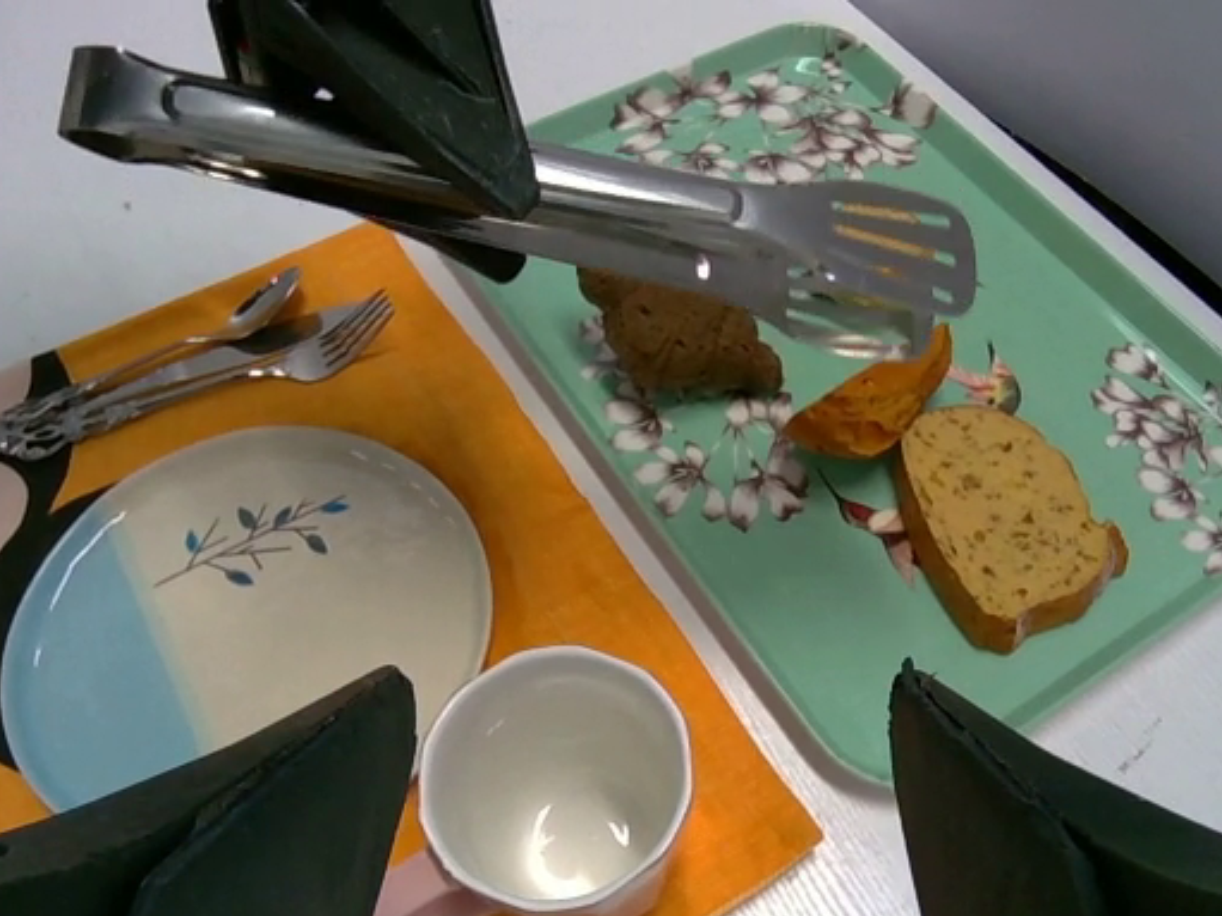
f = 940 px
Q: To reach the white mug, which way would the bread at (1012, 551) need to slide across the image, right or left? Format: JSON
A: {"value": "left"}
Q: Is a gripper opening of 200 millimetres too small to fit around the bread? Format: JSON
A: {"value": false}
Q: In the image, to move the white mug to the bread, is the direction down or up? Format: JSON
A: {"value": "up"}
